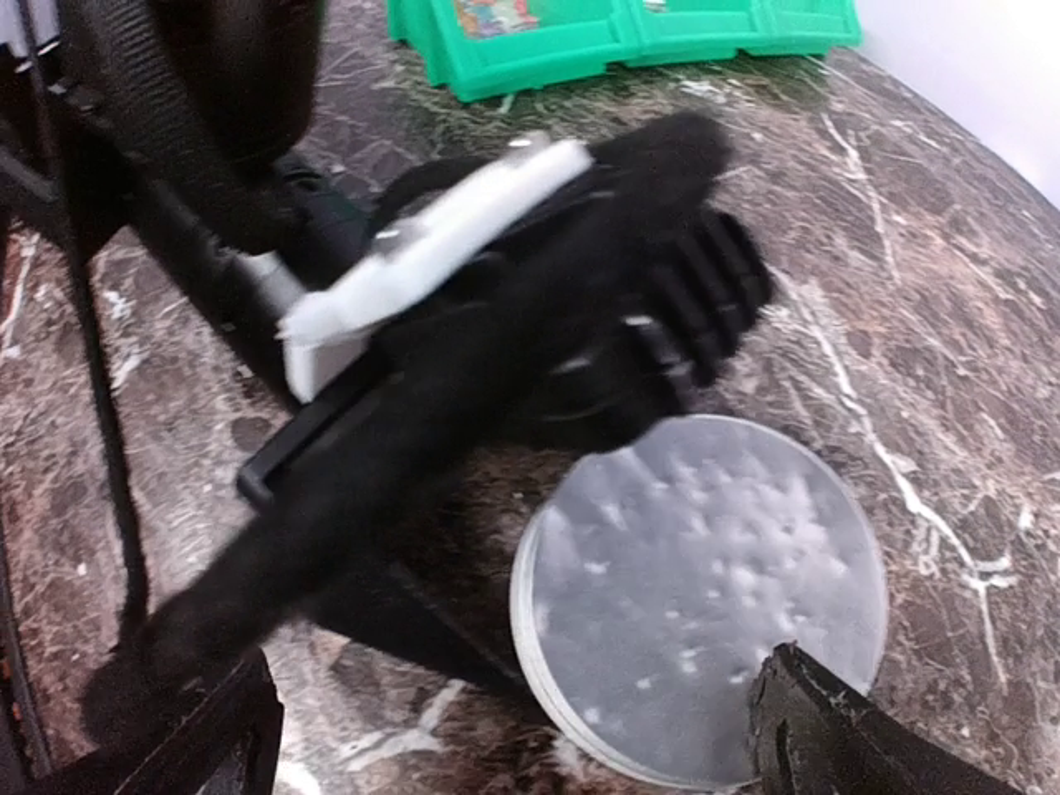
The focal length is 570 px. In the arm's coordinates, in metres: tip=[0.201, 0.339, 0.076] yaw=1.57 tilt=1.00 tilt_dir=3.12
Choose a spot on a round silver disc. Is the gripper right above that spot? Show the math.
Round silver disc: pixel (698, 547)
Where the gripper would land: (516, 688)
Gap right in the picture: about 0.038 m
Gap up in the picture: about 0.028 m
Picture right, in the arm's axes = (cos(yaw), sin(yaw)) = (cos(1.57), sin(1.57)) = (0.001, 1.000)
Picture up, in the arm's axes = (-sin(yaw), cos(yaw)) = (-1.000, 0.001)
Move = gap right * picture right + gap up * picture up = 0.038 * (0.001, 1.000) + 0.028 * (-1.000, 0.001) = (-0.028, 0.038) m
New position = tip + move = (0.201, 0.339) + (-0.028, 0.038) = (0.173, 0.377) m
Length of the move = sqrt((-0.028)^2 + 0.038^2) = 0.047 m
Lined up (within 0.02 m)? 0.047 >= 0.02, so no
